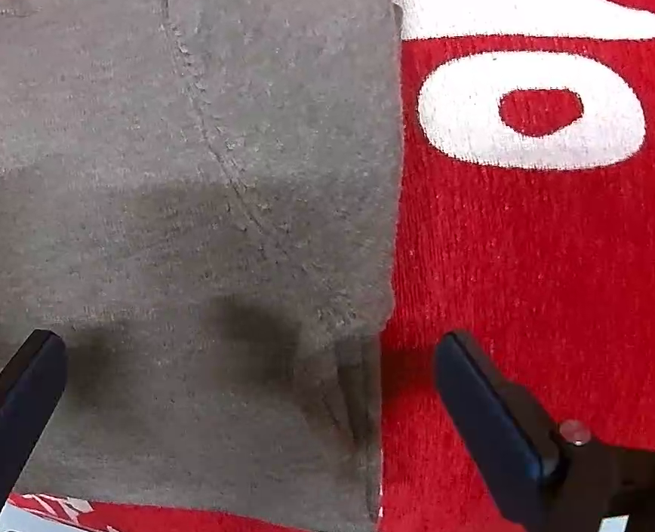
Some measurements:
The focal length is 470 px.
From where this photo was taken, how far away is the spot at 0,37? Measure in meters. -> The spot at 0,37 is at a depth of 0.178 m.
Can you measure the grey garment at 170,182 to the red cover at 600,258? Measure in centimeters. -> The Euclidean distance from the grey garment at 170,182 to the red cover at 600,258 measures 19.0 cm.
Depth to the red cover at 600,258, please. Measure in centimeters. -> The estimated depth of the red cover at 600,258 from the camera is 18.8 cm.
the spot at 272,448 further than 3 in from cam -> yes
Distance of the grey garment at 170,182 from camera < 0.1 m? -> no
